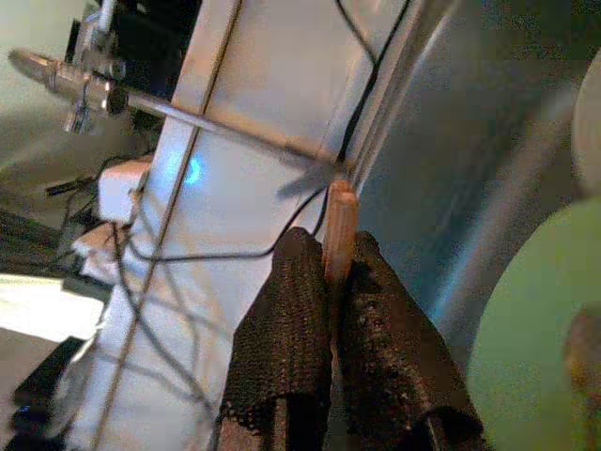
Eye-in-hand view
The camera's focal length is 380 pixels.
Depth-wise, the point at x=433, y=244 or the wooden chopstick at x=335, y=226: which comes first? The wooden chopstick at x=335, y=226.
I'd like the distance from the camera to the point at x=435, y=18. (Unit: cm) 38.6 cm.
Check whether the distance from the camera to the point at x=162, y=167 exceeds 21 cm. Yes.
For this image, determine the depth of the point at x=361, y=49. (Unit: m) 0.495 m.
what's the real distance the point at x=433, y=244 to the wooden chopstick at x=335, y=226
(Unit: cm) 41.4 cm.
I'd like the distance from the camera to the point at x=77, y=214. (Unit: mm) 561 mm.
